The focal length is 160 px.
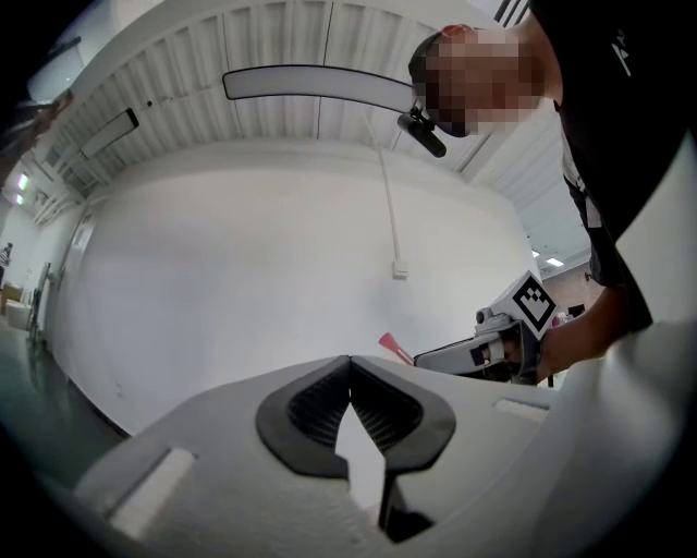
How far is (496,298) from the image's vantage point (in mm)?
1039

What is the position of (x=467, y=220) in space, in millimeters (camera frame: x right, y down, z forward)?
(1077, -510, 1269)

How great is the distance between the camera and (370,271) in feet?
3.02

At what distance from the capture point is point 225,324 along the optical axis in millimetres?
692

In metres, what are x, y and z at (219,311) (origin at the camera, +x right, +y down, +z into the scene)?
(-0.669, 0.178, 0.706)

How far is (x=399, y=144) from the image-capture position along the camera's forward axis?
137.6cm

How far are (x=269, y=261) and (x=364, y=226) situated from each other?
610 millimetres

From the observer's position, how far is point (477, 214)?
4.428ft

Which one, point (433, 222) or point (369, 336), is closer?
point (369, 336)

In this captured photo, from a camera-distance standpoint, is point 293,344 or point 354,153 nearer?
point 293,344

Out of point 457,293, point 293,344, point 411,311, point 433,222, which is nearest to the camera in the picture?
point 293,344

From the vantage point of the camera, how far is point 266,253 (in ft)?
2.79

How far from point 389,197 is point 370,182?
0.655 ft

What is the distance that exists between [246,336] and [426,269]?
3.565 feet

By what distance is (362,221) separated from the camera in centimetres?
103.2

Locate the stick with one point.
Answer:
(394, 348)

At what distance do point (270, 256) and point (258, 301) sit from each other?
9.94 inches

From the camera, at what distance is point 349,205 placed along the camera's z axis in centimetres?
106.2
